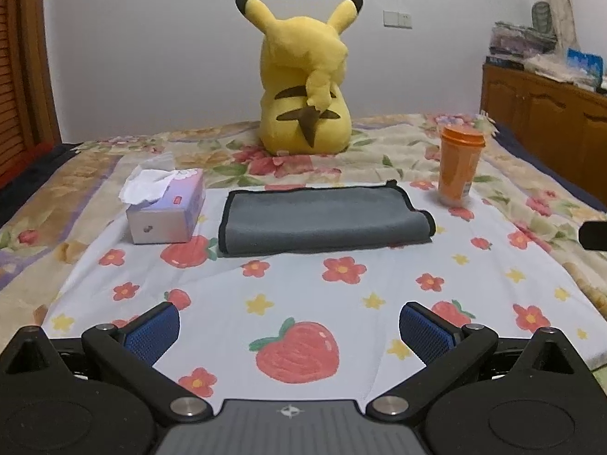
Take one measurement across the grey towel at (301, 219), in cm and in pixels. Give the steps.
Real span ≈ 29.5 cm
Opposite edges: (219, 225), (429, 212)
Span in the image = √((429 − 219)² + (225 − 212)²) = 210 px
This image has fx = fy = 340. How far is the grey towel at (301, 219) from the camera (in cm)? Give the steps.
Depth = focal length × real span / span in the image = 340 × 29.5 / 210 = 47.8 cm
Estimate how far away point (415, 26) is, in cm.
156.4
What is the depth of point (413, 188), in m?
0.619
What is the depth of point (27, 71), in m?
0.658
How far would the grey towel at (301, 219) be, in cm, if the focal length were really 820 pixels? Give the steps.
Depth = focal length × real span / span in the image = 820 × 29.5 / 210 = 115.2 cm
